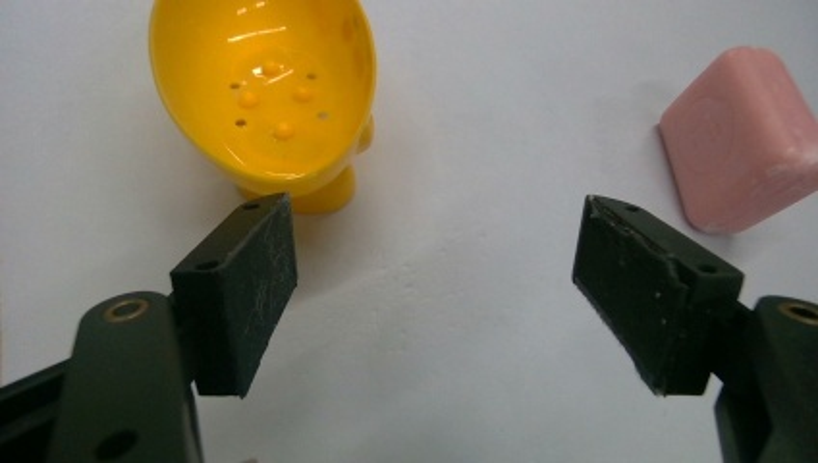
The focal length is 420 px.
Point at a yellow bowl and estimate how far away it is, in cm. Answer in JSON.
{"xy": [263, 62], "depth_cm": 17.8}
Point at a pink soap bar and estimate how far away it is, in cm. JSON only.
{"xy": [737, 126], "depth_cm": 18.1}
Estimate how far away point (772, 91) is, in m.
0.18
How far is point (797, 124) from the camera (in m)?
0.17
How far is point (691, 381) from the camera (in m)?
0.08
